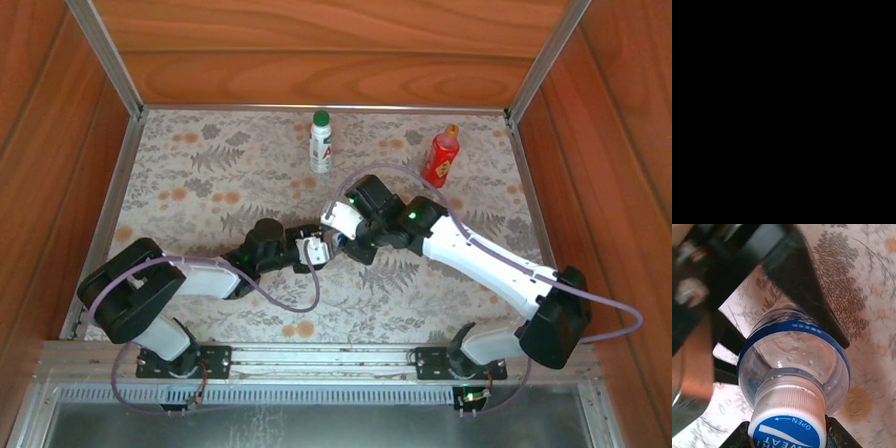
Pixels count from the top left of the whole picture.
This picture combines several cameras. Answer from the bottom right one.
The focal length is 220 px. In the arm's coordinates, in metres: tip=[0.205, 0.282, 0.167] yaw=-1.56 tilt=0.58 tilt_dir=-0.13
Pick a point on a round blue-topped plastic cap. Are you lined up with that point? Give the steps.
Round blue-topped plastic cap: at (787, 440)
Going straight down, the gripper lands at: (786, 429)
Gap right in the picture ≈ -0.001 m
Gap up in the picture ≈ 0.000 m
Picture right, in the arm's axes = (cos(yaw), sin(yaw)) = (cos(-1.56), sin(-1.56)) = (0.011, -1.000)
Picture up, in the arm's axes = (-sin(yaw), cos(yaw)) = (1.000, 0.011)
Move = gap right · picture right + gap up · picture up = -0.001 · (0.011, -1.000) + 0.000 · (1.000, 0.011) = (0.000, 0.001) m
Goal = tip + move = (0.205, 0.282) + (0.000, 0.001) = (0.205, 0.283) m
Length of the move = √(0.000² + 0.001²) = 0.001 m
Lined up (within 0.02 m)? 0.001 < 0.02, so yes
